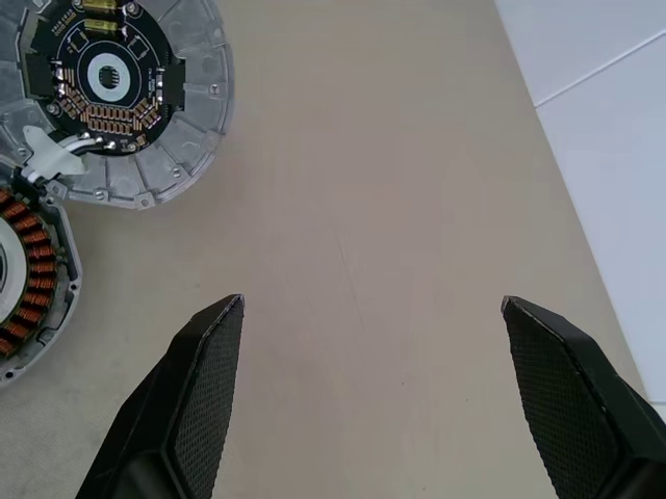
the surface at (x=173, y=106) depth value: 14.8 cm
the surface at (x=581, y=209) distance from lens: 51.6 cm
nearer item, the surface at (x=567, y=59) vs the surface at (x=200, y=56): the surface at (x=200, y=56)
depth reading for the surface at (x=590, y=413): 6.7 cm
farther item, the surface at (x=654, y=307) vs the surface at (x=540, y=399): the surface at (x=654, y=307)
